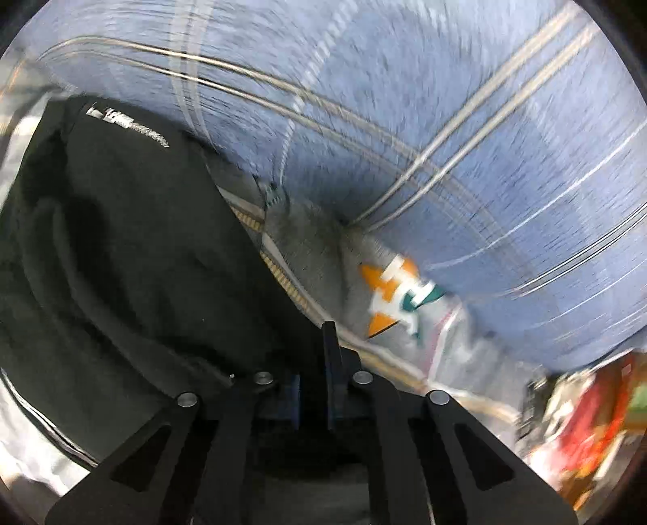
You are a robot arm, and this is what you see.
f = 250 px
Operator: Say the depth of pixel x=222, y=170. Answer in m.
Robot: Approx. 0.198 m.
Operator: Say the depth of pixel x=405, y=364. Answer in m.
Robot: Approx. 0.230 m.
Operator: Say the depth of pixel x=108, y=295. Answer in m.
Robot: Approx. 0.118 m.
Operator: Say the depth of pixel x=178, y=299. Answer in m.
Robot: Approx. 0.134 m.
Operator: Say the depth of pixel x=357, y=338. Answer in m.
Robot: Approx. 0.211 m.
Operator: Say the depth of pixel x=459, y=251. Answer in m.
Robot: Approx. 0.203 m.
